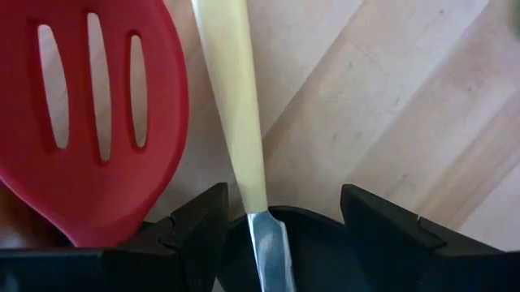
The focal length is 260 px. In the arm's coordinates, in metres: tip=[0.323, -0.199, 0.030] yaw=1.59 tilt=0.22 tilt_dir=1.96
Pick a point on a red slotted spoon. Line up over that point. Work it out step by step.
Red slotted spoon: at (94, 197)
Going straight down, the gripper lands at: (276, 179)
Gap right in the picture ≈ -0.067 m
Gap up in the picture ≈ 0.011 m (as if seen from straight overhead; perspective puts the point's pixel below the landing spot)
Picture right, in the arm's axes = (cos(yaw), sin(yaw)) = (cos(1.59), sin(1.59)) = (-0.019, 1.000)
Picture up, in the arm's axes = (-sin(yaw), cos(yaw)) = (-1.000, -0.019)
Move = gap right × picture right + gap up × picture up = -0.067 × (-0.019, 1.000) + 0.011 × (-1.000, -0.019) = (-0.010, -0.067) m
New position = tip + move = (0.323, -0.199) + (-0.010, -0.067) = (0.313, -0.266) m
Length of the move = √((-0.010)² + (-0.067)²) = 0.068 m
Lined up before the move (within 0.02 m)? 0.068 ≥ 0.02, so no
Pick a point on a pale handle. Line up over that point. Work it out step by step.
Pale handle: at (221, 15)
Going straight down, the gripper lands at: (276, 179)
Gap right in the picture ≈ -0.024 m
Gap up in the picture ≈ 0.067 m
Picture right, in the arm's axes = (cos(yaw), sin(yaw)) = (cos(1.59), sin(1.59)) = (-0.019, 1.000)
Picture up, in the arm's axes = (-sin(yaw), cos(yaw)) = (-1.000, -0.019)
Move = gap right × picture right + gap up × picture up = -0.024 × (-0.019, 1.000) + 0.067 × (-1.000, -0.019) = (-0.067, -0.025) m
New position = tip + move = (0.323, -0.199) + (-0.067, -0.025) = (0.256, -0.224) m
Length of the move = √((-0.067)² + (-0.025)²) = 0.072 m
Lined up before the move (within 0.02 m)? 0.072 ≥ 0.02, so no
